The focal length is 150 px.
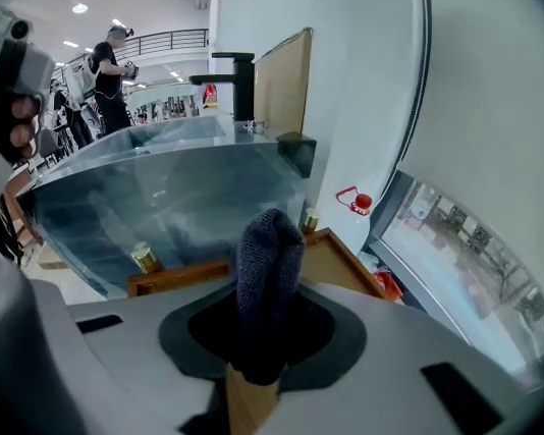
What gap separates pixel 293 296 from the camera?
0.086 meters

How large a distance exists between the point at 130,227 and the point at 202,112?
1387 mm

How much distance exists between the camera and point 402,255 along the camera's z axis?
1.607ft

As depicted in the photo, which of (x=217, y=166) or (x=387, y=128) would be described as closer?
(x=217, y=166)

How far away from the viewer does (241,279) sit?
0.260 ft

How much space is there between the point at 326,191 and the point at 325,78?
19.8 cm

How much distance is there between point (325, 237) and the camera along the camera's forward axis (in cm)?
24.1

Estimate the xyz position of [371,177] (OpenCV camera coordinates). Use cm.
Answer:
(23.6, -9.0, 31.8)

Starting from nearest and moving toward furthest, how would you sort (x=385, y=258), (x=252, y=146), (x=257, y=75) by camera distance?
(x=252, y=146)
(x=257, y=75)
(x=385, y=258)

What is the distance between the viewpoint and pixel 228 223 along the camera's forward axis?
240 mm

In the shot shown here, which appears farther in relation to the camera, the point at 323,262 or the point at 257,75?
the point at 257,75

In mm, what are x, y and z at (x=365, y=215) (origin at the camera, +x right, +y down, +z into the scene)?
(184, -1, 277)

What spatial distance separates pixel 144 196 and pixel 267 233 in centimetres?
18.4

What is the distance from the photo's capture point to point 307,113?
0.247 metres

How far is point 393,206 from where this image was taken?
1.338 ft

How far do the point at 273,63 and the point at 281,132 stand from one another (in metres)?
0.251

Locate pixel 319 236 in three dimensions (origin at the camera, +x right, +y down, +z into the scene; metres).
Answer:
(0.074, 0.031, 0.235)

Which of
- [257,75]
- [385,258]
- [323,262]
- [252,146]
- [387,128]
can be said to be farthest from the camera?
[385,258]

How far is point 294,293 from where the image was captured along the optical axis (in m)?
0.087

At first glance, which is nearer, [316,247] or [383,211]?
[316,247]

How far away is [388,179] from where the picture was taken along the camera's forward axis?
0.348 m

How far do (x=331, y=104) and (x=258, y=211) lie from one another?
208 mm

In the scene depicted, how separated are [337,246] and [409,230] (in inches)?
25.52
